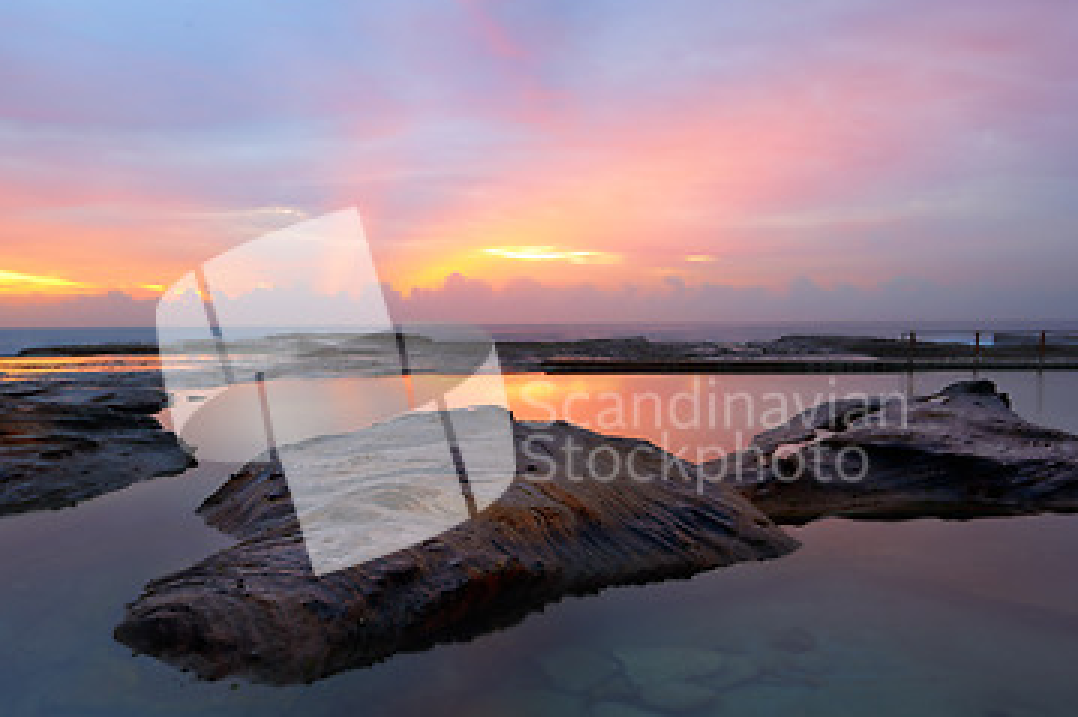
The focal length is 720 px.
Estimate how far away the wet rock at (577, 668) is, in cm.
320.7
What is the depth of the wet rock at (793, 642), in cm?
348.0
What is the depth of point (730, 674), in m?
3.186
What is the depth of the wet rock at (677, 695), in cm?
299.6
